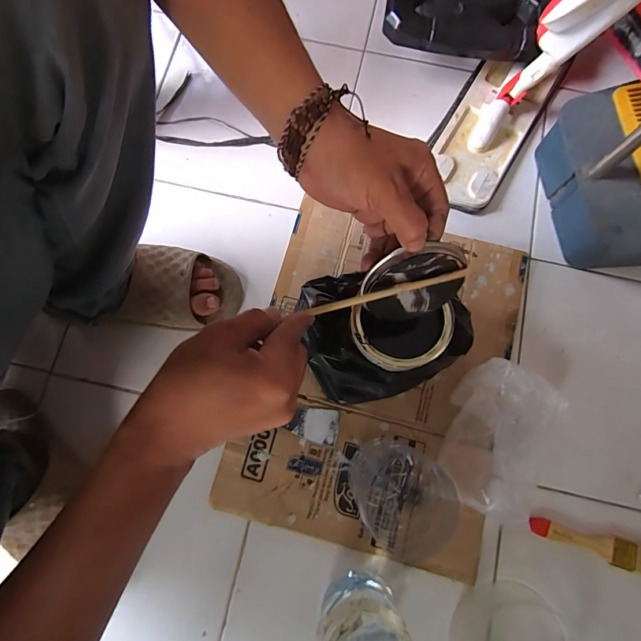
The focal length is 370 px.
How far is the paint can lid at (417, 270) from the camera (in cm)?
29.5
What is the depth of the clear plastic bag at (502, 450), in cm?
44.4
